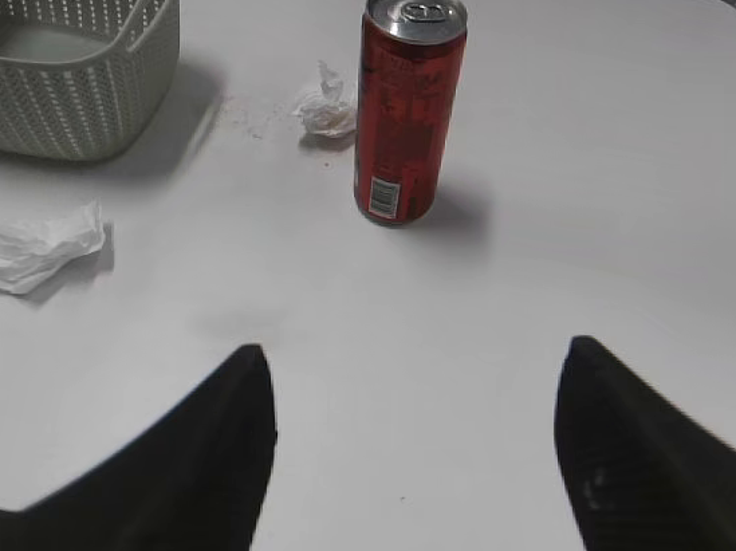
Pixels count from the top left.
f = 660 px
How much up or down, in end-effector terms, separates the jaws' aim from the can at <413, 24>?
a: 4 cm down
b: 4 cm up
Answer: b
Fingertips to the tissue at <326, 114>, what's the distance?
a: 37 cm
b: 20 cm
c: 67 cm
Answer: a
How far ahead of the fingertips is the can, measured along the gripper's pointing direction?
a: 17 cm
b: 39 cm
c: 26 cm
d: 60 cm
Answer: c
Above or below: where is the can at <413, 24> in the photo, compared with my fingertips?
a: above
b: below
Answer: a
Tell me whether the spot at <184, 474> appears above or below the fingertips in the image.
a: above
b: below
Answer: b
